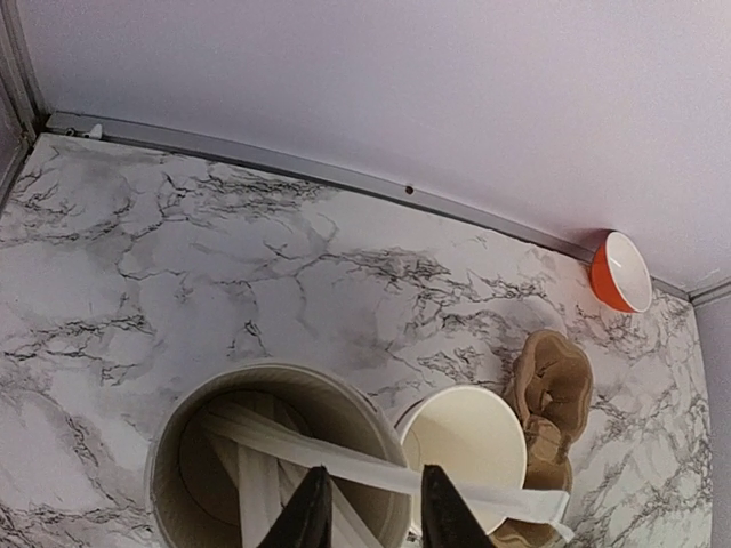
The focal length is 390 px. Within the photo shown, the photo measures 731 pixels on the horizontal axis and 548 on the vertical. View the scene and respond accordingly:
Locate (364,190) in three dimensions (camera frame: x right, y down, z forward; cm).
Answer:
(-0.8, -9.3, 38.5)

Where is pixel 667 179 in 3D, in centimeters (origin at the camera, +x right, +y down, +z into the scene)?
(35.8, -12.3, 36.3)

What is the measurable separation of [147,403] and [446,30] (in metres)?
0.352

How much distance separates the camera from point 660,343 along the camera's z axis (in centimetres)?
52.8

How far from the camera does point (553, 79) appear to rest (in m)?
0.272

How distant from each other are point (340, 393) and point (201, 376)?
0.157m

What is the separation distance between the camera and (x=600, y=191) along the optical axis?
1.314 feet

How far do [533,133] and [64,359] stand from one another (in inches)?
17.69

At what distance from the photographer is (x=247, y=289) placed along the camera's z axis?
0.987 feet

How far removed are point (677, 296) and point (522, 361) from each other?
0.562 meters

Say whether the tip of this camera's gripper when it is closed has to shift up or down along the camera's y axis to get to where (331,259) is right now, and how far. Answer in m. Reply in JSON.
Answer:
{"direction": "up", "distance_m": 0.072}

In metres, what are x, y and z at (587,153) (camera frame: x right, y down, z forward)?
(0.226, -0.134, 0.348)

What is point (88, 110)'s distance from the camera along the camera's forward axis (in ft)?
0.959

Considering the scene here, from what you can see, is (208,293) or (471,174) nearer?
(208,293)

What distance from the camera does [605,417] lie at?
1.354 ft

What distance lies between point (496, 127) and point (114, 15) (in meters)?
0.350

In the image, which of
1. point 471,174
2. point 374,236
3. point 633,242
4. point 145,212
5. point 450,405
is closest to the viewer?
point 450,405

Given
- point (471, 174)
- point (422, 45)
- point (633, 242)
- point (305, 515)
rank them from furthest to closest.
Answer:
point (633, 242) → point (471, 174) → point (422, 45) → point (305, 515)

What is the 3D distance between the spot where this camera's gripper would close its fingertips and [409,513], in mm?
65

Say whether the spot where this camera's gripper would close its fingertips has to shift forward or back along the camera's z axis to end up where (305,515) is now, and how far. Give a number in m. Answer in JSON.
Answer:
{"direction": "back", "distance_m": 0.024}

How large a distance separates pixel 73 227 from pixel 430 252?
0.336 meters

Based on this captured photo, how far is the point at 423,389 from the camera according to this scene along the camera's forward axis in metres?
0.330

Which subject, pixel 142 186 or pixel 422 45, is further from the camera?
pixel 142 186

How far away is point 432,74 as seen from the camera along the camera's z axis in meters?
0.282

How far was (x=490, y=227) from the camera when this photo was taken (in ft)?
1.431

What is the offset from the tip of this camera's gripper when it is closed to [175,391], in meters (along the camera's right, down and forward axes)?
(-0.146, 0.027, 0.158)

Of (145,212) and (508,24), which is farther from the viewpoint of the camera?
(145,212)
